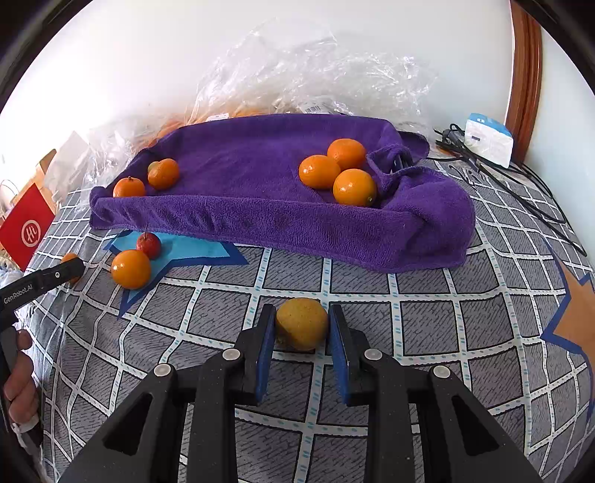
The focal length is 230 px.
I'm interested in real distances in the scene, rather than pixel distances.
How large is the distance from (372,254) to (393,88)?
32.4 centimetres

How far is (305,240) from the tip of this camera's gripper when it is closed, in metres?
0.049

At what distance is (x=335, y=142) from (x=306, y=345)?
0.188 metres

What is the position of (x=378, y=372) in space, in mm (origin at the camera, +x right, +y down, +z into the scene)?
(26, 40, 66)

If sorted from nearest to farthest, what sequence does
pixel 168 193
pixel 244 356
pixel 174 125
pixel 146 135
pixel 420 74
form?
pixel 244 356, pixel 168 193, pixel 420 74, pixel 146 135, pixel 174 125

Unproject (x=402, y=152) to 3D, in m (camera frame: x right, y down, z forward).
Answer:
(0.095, -0.095, 0.187)

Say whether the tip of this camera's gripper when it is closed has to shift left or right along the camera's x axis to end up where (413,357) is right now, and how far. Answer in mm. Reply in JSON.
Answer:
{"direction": "right", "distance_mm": 59}

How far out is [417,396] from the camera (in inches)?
2.37

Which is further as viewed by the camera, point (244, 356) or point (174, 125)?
point (174, 125)

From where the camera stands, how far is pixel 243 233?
0.522 ft

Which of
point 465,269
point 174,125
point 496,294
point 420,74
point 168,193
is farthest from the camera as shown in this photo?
point 174,125

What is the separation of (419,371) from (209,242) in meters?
0.165

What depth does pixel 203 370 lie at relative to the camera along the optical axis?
65mm

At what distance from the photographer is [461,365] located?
9.4cm

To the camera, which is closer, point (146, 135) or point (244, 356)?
point (244, 356)

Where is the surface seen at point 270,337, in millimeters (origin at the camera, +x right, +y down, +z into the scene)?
(-14, 36, 93)

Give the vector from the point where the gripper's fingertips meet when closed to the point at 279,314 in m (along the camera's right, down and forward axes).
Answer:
(-0.012, -0.007, -0.021)

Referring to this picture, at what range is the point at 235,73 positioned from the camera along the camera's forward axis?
313mm

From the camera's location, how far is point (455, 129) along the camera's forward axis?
0.339 meters

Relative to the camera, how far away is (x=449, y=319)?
0.113 metres

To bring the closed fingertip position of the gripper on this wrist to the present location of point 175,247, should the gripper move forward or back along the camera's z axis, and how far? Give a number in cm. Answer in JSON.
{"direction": "forward", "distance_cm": 4.3}

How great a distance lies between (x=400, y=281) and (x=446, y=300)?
3.4cm

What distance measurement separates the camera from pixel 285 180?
0.212 metres

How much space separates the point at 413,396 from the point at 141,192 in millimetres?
284

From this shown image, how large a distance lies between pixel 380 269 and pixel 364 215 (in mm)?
38

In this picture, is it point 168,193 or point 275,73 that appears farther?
point 275,73

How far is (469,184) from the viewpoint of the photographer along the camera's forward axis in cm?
20.6
